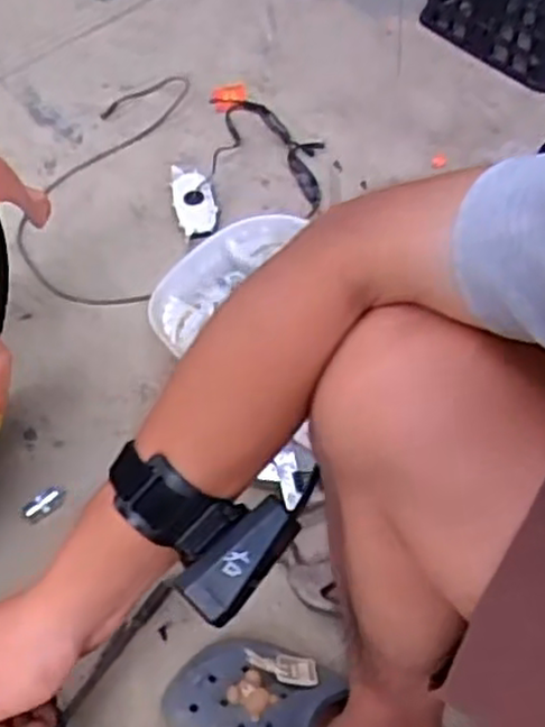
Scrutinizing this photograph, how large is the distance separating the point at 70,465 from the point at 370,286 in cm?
58.9

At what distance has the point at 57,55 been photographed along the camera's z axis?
1.449 metres

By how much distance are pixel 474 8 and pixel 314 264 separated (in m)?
1.156

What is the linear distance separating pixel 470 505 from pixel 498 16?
46.64 inches

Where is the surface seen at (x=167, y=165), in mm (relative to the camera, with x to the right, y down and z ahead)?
(-154, -290, 1223)

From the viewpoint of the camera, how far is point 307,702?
61.0 centimetres

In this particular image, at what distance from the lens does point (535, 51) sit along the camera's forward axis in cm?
125.4

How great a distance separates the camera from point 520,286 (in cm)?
31.3

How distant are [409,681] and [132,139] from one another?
39.94 inches

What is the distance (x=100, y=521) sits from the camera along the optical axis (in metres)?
0.408

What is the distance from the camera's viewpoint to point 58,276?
1078 millimetres

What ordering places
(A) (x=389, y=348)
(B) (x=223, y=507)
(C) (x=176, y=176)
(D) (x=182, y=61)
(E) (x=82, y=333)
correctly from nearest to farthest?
(A) (x=389, y=348), (B) (x=223, y=507), (E) (x=82, y=333), (C) (x=176, y=176), (D) (x=182, y=61)

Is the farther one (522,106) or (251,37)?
(251,37)

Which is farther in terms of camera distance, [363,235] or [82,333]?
[82,333]

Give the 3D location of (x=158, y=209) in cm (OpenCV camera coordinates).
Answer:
(-15.6, -21.2, 114.2)

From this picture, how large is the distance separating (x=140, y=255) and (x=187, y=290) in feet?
0.407

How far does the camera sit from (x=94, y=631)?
420 mm

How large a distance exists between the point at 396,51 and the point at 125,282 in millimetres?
663

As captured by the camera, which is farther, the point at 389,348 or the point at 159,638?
the point at 159,638

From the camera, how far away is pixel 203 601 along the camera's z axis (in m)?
0.400

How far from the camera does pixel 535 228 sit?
1.025ft

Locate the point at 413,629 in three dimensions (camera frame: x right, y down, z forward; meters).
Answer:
(0.078, 0.148, 0.440)

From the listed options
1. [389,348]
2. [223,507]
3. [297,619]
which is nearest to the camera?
[389,348]
